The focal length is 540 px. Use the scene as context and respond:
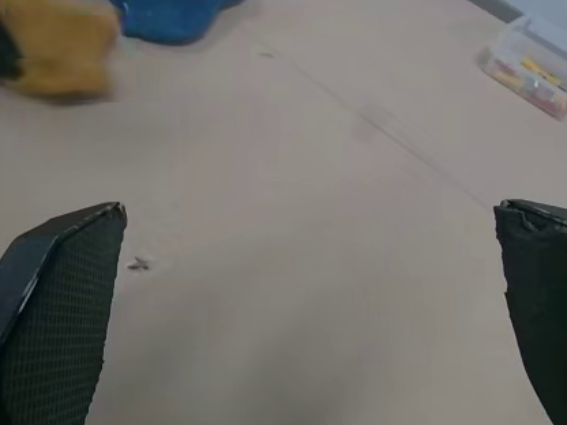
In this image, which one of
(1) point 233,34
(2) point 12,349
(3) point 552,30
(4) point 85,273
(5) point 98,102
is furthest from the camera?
(3) point 552,30

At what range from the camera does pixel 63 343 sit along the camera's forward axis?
0.073 m

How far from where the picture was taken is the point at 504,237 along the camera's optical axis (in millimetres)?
99

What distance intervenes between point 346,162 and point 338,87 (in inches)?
3.25

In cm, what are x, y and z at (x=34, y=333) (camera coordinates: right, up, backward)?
(-3.0, -1.5, -6.5)

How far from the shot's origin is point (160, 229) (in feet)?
0.761

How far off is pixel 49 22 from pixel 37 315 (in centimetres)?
28.2

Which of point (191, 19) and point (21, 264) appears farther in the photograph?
point (191, 19)

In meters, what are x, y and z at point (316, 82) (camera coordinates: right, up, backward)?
(0.023, 0.092, -0.373)

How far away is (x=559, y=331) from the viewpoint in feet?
0.259

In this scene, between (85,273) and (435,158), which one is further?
(435,158)

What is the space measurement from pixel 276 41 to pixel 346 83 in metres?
0.062

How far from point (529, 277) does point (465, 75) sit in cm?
43.2

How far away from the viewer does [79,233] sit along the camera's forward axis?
8.0cm

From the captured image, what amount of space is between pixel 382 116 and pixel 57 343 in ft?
1.081

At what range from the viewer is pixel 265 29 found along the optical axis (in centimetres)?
39.9

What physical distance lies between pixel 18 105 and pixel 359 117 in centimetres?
21.1

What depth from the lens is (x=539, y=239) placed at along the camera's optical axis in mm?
85

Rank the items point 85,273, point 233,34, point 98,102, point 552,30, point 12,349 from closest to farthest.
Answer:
point 12,349 → point 85,273 → point 98,102 → point 233,34 → point 552,30

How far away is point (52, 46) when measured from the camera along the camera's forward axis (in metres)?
0.289

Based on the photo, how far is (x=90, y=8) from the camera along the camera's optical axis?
1.099 ft

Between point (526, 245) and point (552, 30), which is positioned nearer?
point (526, 245)

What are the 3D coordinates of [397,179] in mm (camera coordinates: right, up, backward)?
(68, 21, -329)
